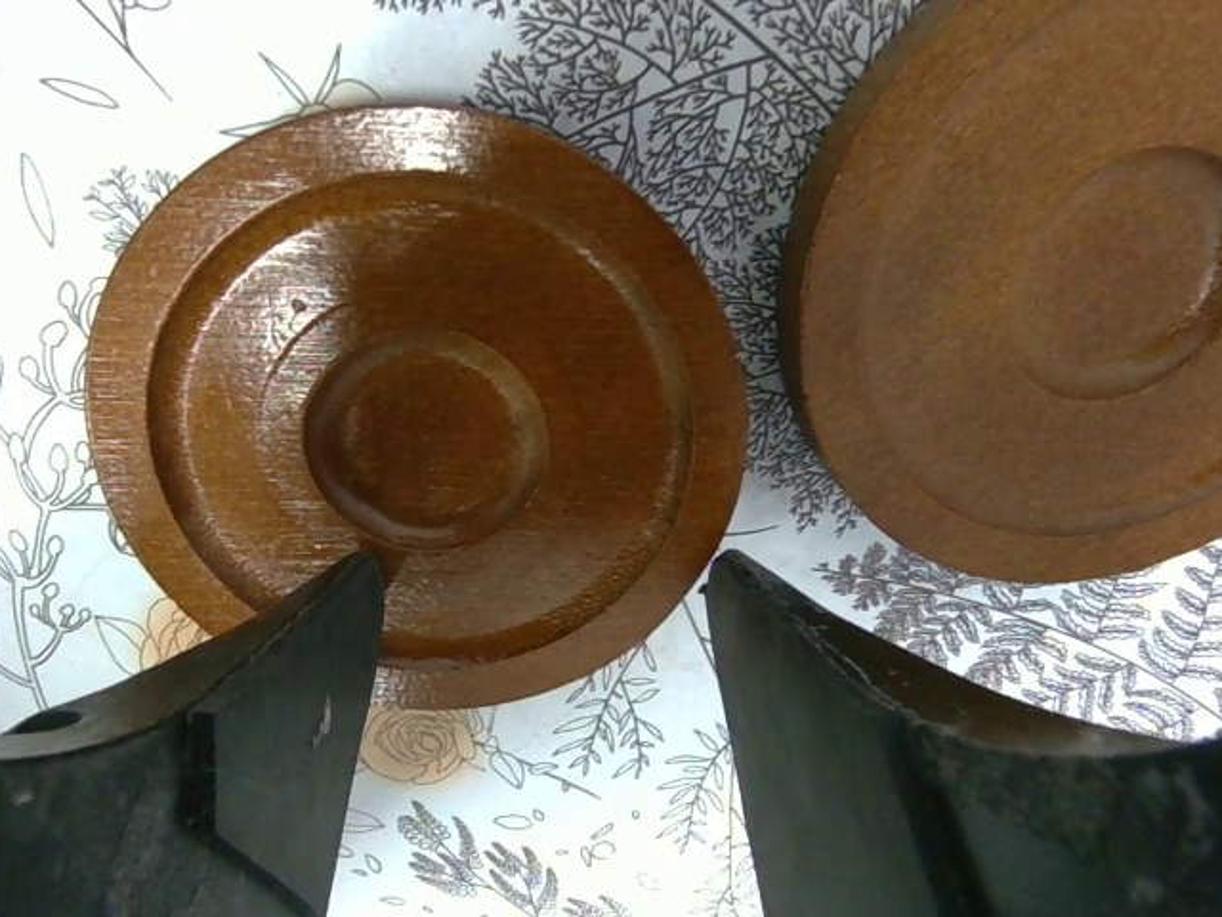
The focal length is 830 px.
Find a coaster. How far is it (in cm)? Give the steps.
Location: (413, 377)
Edges: (112, 273), (724, 523)
Span in pixels = sqrt((724 - 112)^2 + (523 - 273)^2) = 661 px
Real span ≈ 10.8 cm
Distance = focal length * real span / span in pixels = 830 * 10.8 / 661 = 13.6 cm
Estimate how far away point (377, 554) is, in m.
0.15
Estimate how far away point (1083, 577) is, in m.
0.15
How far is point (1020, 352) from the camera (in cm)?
13.6
